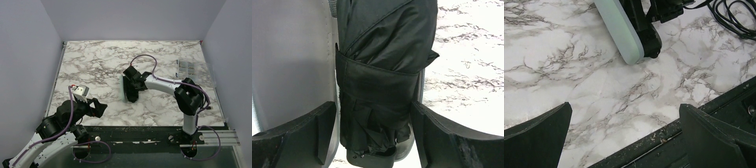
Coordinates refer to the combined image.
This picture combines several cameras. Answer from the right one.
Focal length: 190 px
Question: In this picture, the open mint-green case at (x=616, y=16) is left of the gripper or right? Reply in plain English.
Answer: To grasp the open mint-green case at (x=616, y=16), the jaws have to slide left.

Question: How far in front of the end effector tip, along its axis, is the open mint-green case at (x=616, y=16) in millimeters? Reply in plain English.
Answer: The along-axis distance from the fingertips to the open mint-green case at (x=616, y=16) works out to 218 mm.

